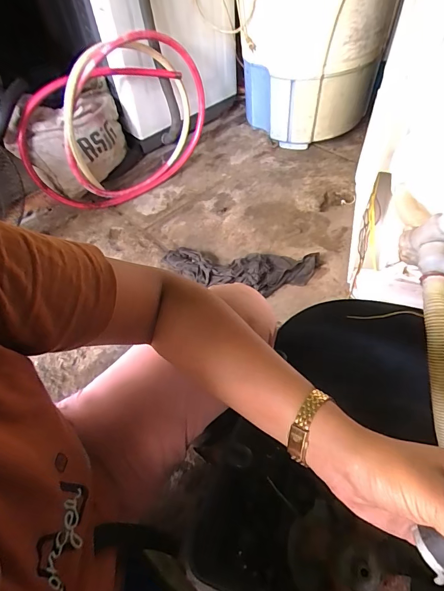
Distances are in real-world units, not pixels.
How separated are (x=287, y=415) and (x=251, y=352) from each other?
0.06 meters

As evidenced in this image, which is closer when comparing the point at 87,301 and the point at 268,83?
the point at 87,301

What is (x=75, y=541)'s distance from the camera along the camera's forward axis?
0.900ft

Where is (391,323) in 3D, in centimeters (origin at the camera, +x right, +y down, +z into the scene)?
(26.2, 4.3, 54.2)

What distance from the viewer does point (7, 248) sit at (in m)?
0.23

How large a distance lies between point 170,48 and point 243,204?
1.699ft

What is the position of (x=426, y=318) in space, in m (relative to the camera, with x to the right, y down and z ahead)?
(0.285, 0.032, 0.491)

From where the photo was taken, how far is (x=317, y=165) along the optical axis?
1.37 metres

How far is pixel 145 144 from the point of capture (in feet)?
4.40

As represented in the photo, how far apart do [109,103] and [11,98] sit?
30.2cm

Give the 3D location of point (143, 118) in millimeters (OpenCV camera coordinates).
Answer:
(-285, -644, 1278)

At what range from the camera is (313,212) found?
1.21 meters

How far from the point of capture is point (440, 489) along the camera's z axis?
0.21m

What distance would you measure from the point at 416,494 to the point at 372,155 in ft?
3.57

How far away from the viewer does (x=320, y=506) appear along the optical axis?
588 mm

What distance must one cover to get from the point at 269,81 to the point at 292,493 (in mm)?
1267

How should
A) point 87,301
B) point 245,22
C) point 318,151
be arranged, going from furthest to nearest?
1. point 318,151
2. point 245,22
3. point 87,301

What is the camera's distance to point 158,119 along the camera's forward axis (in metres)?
1.28

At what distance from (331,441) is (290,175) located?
4.110 ft

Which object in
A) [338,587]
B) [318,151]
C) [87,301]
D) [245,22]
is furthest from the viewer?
[318,151]

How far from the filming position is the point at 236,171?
53.10 inches

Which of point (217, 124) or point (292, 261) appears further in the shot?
point (217, 124)

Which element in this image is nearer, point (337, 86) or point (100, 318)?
point (100, 318)
